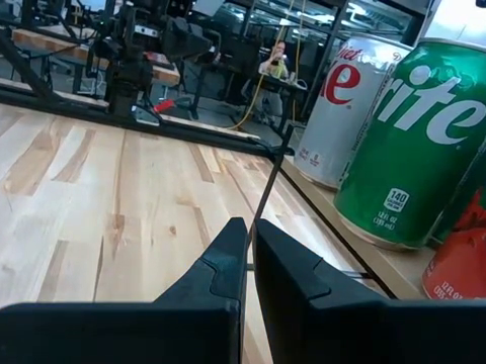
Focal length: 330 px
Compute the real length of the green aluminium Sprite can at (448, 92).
About 12 cm, I think.
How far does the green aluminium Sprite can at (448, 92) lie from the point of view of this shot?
Maybe 18 cm.
